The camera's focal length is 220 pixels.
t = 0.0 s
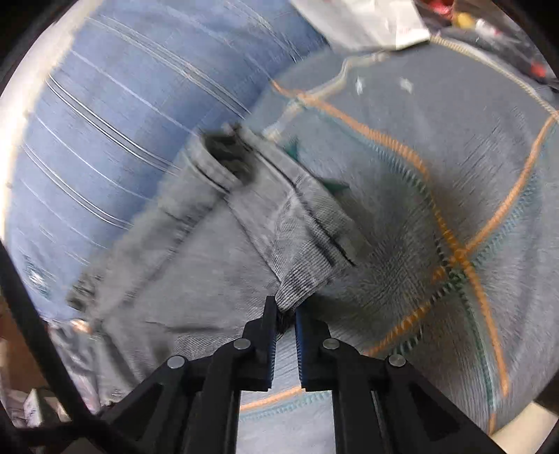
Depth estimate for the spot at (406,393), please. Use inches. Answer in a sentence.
Seen from the camera, the spot at (406,393) lies at a depth of 1.9in.
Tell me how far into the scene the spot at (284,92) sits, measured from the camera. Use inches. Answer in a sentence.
The range from the camera to the spot at (284,92) is 9.9in.
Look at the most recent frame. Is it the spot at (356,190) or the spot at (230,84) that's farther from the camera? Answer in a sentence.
Looking at the spot at (356,190) and the spot at (230,84), the one further back is the spot at (230,84).
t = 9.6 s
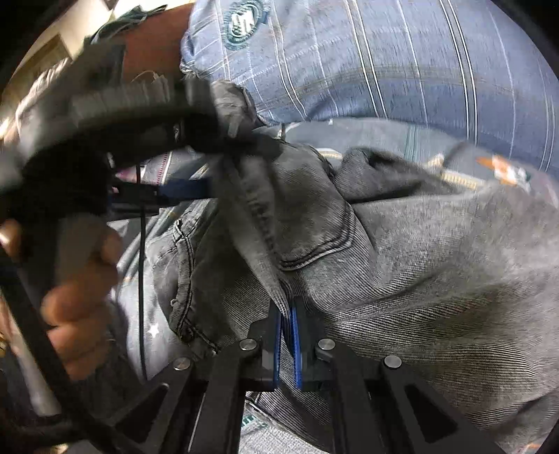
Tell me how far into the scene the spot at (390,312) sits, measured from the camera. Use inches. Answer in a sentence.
From the viewpoint of this photo, the spot at (390,312) is 4.2in away.
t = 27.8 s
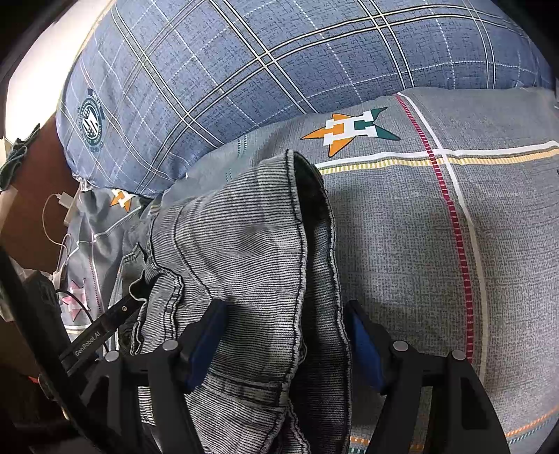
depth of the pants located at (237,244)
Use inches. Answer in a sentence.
Relative to the camera, the pants located at (237,244) sit at a depth of 4.2in.
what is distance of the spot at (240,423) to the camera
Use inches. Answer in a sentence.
Measured from the camera, the spot at (240,423) is 3.1in away.
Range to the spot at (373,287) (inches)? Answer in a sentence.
In this image, the depth of the spot at (373,287) is roughly 4.8in.
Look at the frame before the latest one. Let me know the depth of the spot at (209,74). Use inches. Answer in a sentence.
The spot at (209,74) has a depth from the camera of 15.0in.
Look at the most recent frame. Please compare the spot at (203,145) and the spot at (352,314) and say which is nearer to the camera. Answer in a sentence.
Of the two, the spot at (203,145) and the spot at (352,314), the one nearest the camera is the spot at (352,314).
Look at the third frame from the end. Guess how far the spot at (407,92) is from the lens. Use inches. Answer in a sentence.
The distance between the lens and the spot at (407,92) is 5.6in.
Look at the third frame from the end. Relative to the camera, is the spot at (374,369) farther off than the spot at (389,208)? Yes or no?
No
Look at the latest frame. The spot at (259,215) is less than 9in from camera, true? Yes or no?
Yes
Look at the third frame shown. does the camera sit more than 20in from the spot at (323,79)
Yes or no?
No
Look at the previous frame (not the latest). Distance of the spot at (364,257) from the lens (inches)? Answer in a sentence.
Along the camera's viewing axis, the spot at (364,257) is 4.9in out.
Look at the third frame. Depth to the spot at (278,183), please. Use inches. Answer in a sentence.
Judging by eye, the spot at (278,183) is 3.5in from the camera.
